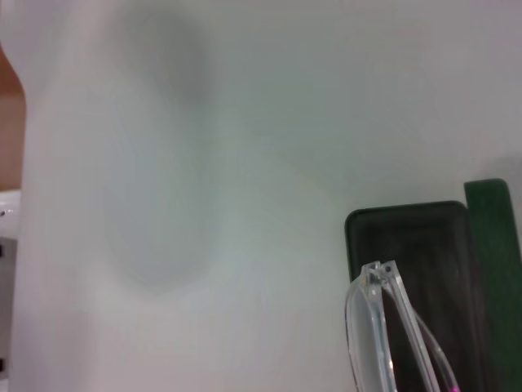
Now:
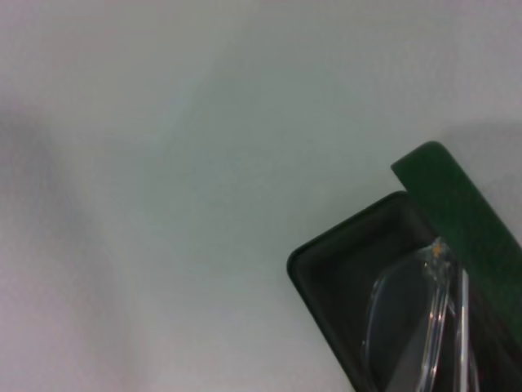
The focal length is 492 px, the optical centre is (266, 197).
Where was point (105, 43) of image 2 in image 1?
out of view
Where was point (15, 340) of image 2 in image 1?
[130, 193]
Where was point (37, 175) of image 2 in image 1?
[187, 75]
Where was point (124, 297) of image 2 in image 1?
[220, 195]
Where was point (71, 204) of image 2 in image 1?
[205, 109]
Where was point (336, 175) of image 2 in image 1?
[418, 172]
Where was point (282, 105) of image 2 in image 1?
[400, 99]
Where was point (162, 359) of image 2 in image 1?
[232, 251]
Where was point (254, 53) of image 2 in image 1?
[395, 46]
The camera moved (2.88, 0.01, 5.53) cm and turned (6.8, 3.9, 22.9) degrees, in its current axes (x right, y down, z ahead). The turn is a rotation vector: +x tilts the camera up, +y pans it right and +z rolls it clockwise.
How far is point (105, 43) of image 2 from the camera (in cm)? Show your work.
Match in image 1: out of view, so can't triangulate
Estimated depth ≈ 26.7 cm
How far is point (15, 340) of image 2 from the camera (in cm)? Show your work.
Match in image 1: (130, 193)
Lens distortion: small
With the camera's turn undone = (130, 193) rotated by (-6.8, -3.9, -22.9) degrees = (113, 313)
Shift in x = 113 − 15 = 98 px
Pixels from centre = 113 − 266 = -153 px
Depth = (focal length × move right − pixels from centre × move ahead) ÷ shift = (492 × 2.88 − (-153) × 5.53) ÷ 98 = (1416.96 − (-846.09)) ÷ 98 = 2263.05 ÷ 98 = 23.1 cm
